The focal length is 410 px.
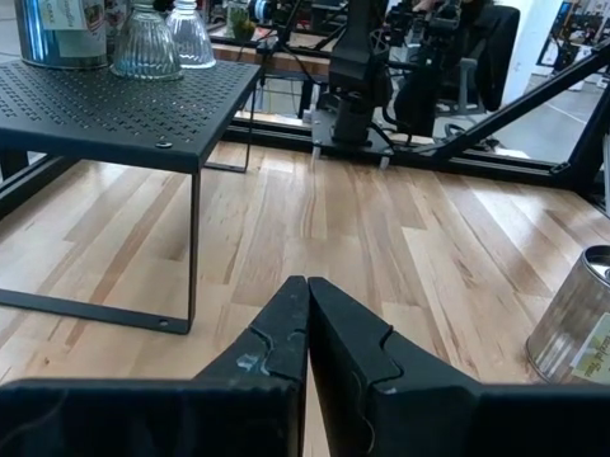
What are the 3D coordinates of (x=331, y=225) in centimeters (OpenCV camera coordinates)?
(2.8, -0.4, 47.2)

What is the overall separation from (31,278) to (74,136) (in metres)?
0.156

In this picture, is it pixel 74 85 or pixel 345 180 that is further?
pixel 345 180

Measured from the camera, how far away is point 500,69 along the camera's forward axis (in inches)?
118.33

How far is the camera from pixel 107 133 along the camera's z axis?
0.236 meters

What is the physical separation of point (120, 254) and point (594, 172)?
0.698 m

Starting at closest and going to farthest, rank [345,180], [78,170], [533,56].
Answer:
1. [78,170]
2. [345,180]
3. [533,56]

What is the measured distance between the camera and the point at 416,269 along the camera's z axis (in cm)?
42.1

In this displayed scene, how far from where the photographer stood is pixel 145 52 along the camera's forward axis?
359mm

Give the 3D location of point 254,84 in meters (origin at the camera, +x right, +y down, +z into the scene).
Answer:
(-0.054, -0.153, 0.436)

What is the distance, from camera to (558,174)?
2.241 feet

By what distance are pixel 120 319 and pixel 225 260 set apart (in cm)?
11.4

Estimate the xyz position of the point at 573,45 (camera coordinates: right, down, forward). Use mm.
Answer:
(2348, -1613, 3814)

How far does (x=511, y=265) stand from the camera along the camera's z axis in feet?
1.499

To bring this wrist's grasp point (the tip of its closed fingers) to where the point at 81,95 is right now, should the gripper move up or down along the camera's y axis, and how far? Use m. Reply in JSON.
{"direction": "up", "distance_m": 0.119}

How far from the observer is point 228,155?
600mm

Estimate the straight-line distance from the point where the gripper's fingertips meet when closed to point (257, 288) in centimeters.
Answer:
24.8

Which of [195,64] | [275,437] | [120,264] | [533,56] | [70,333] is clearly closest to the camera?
[275,437]

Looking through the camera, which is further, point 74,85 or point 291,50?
point 291,50

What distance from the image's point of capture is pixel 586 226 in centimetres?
58.1

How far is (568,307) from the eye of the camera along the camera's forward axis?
0.987ft

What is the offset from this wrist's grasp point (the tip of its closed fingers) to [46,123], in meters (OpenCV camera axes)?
(-0.157, -0.084, 0.126)

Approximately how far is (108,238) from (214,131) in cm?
18.2

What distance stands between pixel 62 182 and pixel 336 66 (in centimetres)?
39.9

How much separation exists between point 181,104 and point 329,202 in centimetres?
25.3

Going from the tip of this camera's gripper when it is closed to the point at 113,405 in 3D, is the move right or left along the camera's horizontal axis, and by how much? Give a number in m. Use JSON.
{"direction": "left", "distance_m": 0.017}
